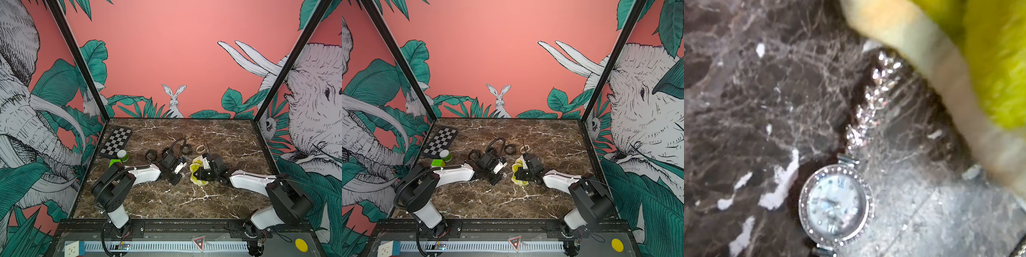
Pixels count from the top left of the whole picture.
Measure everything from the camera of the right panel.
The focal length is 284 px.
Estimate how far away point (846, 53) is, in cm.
10.3
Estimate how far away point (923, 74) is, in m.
0.104
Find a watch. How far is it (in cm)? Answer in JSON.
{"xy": [836, 205], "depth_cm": 9.9}
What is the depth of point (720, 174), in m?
0.094
